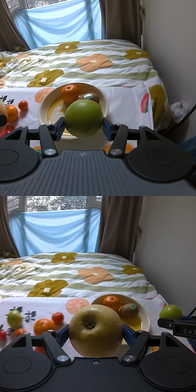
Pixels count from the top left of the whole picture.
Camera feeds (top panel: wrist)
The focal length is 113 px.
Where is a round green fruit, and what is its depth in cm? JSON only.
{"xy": [83, 119], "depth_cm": 11.6}
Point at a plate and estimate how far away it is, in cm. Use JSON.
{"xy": [43, 105], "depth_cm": 33.0}
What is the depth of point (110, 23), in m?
1.162
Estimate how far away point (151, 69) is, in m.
0.675
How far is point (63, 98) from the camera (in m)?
0.340
